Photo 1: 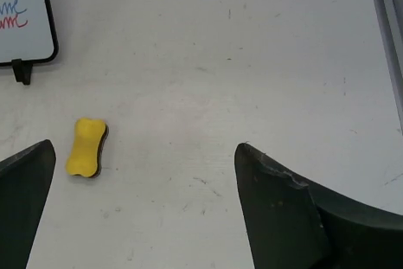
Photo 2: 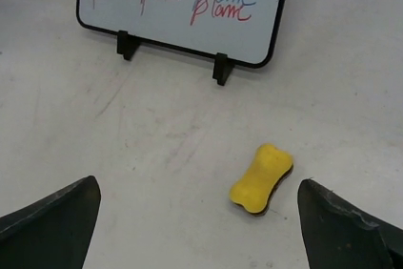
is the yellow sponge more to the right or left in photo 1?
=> Left
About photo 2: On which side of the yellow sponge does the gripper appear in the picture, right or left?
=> Left
